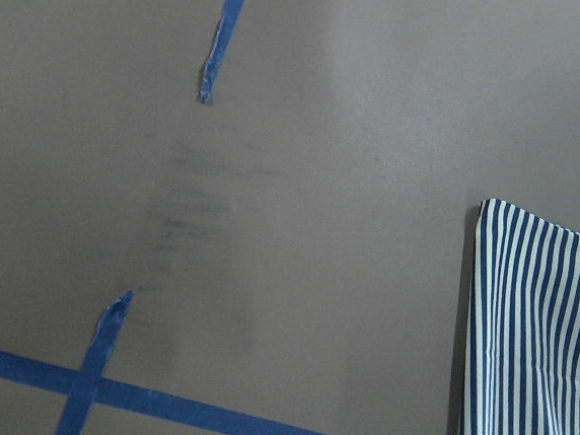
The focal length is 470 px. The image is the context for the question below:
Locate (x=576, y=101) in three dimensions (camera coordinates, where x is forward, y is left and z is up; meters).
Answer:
(0.334, -0.204, 0.082)

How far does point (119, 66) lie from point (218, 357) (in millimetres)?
153

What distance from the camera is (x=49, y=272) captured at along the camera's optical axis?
205 mm

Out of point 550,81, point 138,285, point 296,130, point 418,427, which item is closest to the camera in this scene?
point 138,285

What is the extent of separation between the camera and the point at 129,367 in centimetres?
20.4

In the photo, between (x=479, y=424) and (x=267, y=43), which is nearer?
(x=479, y=424)

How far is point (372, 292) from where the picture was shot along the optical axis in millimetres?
248

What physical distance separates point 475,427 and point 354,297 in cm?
8.8

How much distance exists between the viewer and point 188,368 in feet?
0.694

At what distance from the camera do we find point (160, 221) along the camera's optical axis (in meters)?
0.225

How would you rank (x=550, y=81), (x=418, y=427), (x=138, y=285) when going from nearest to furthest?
1. (x=138, y=285)
2. (x=418, y=427)
3. (x=550, y=81)

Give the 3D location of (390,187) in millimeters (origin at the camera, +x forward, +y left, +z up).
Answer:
(269, -57, 17)

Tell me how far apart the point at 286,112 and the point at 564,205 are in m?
0.190

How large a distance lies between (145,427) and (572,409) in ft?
0.750

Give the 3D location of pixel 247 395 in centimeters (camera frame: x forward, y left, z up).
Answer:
(21.6, 1.9, -8.1)

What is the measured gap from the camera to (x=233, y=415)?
0.694 feet

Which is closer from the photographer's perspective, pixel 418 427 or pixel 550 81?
pixel 418 427

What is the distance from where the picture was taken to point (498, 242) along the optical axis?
27.7 cm

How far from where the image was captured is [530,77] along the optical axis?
12.88 inches

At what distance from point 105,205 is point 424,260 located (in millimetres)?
168

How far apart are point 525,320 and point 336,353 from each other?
0.118m

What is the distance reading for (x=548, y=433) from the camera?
245mm

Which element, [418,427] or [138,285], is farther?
[418,427]
